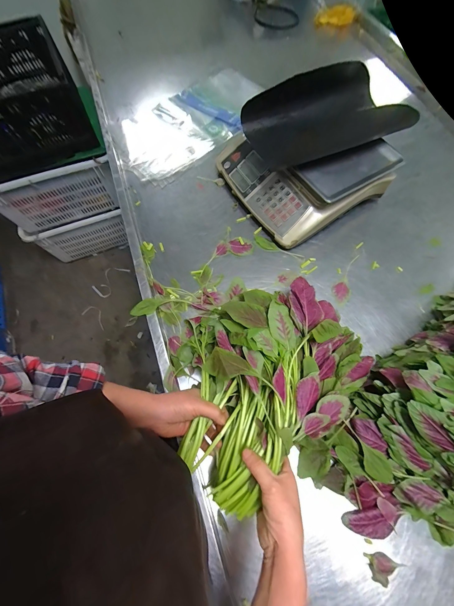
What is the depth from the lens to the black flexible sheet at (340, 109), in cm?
60.0
